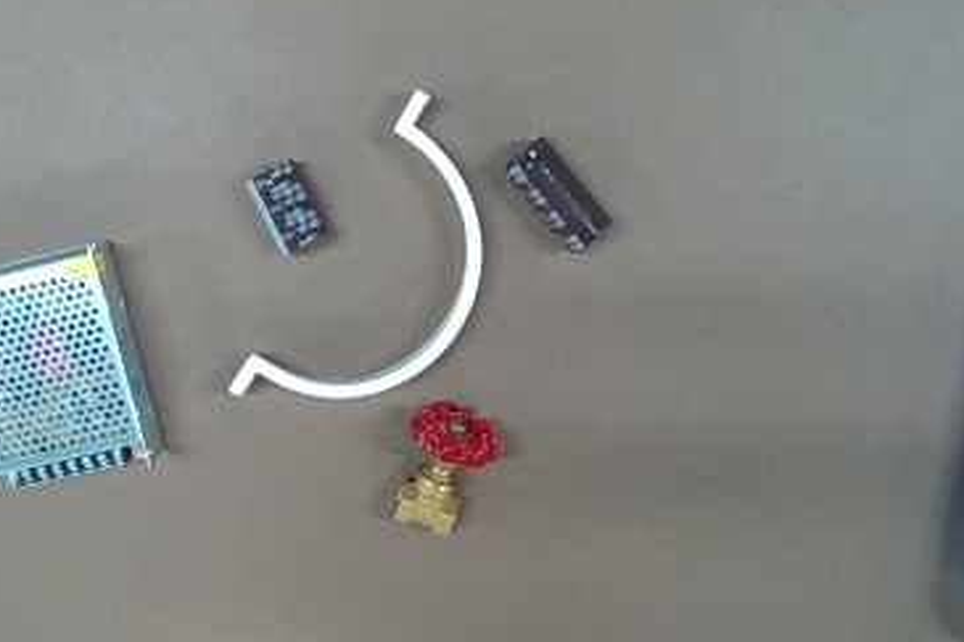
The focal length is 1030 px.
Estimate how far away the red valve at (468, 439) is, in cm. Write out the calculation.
Actual size ≈ 5.1 cm
Edges: (414, 421), (499, 449)
Size in the image = √((499 - 414)² + (449 - 421)²) = 89 px
Depth = focal length · actual size / size in the image = 1030 · 5.1 / 89 = 59.0 cm
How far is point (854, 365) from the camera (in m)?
0.59
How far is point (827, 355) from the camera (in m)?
0.59
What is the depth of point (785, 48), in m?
0.56
